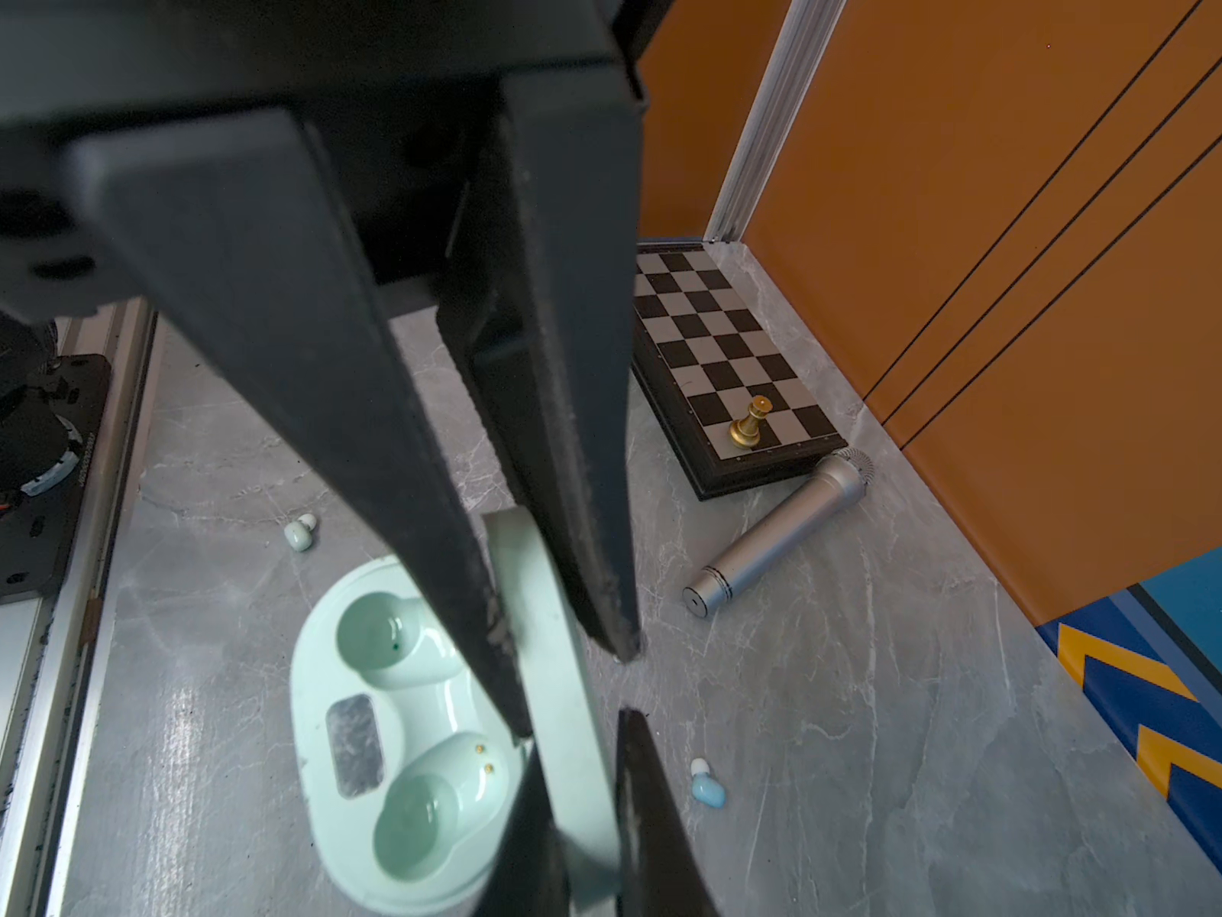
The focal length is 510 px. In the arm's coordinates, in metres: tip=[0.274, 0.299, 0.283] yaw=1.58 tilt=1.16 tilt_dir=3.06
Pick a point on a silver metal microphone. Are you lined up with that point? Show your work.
Silver metal microphone: pixel (781, 532)
Where the gripper would land if lowered vertically: (492, 844)
Error right in the image: about 0.217 m
Error up in the image: about 0.198 m
Image right, in the arm's axes = (cos(yaw), sin(yaw)) = (cos(1.58), sin(1.58)) = (-0.009, 1.000)
Image up, in the arm's axes = (-sin(yaw), cos(yaw)) = (-1.000, -0.009)
Move = error right * image right + error up * image up = 0.217 * (-0.009, 1.000) + 0.198 * (-1.000, -0.009) = (-0.200, 0.215) m
Target = tip + move = (0.274, 0.299) + (-0.200, 0.215) = (0.074, 0.514) m
Distance to move = sqrt((-0.200)^2 + 0.215^2) = 0.294 m
Lined up (within 0.02 m)? 0.294 >= 0.02, so no
